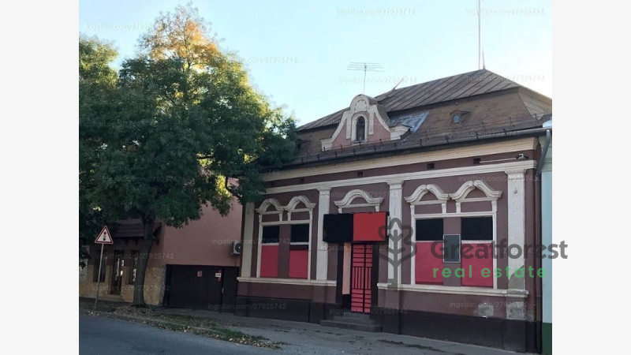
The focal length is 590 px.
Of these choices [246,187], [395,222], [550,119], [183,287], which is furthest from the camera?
[183,287]

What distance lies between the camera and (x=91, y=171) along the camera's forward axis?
18.8 metres

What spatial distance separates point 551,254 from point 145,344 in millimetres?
9466

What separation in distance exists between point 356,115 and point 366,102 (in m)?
0.58

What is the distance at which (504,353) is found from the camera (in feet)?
44.9

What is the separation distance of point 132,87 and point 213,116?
2.75 metres

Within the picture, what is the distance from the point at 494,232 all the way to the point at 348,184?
523 cm

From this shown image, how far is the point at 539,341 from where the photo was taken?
45.5 feet

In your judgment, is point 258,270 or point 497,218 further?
point 258,270

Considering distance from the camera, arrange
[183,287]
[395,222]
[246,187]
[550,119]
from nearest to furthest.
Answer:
[550,119] → [395,222] → [246,187] → [183,287]

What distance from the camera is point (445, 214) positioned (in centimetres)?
1608

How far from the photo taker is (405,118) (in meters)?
18.9

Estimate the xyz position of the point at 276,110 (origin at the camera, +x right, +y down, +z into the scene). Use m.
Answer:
(-1.44, -2.45, 21.66)

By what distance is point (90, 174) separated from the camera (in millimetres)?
19234

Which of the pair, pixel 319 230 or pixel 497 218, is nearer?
pixel 497 218

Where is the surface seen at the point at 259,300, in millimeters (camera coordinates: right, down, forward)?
(-1984, 4404, 20984)

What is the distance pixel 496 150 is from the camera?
1509cm

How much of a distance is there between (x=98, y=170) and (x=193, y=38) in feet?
21.6

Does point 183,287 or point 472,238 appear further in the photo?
point 183,287

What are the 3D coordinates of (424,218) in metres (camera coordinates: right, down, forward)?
(3.07, 1.14, 16.55)

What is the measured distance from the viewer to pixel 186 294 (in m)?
24.5

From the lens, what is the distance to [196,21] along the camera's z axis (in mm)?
21734

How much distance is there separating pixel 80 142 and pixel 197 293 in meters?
8.59
